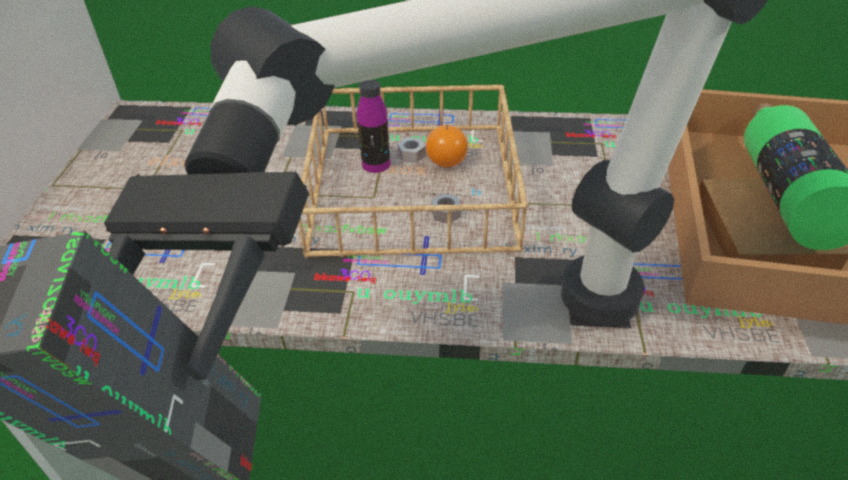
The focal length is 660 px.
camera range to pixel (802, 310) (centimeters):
77.5
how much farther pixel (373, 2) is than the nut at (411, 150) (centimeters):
240.8
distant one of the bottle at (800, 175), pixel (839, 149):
pixel (839, 149)
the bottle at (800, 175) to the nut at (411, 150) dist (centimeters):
53.0
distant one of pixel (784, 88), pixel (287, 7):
pixel (287, 7)
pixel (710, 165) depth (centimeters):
100.8
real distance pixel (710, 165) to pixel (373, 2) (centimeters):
276.2
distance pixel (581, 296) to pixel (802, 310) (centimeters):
26.3
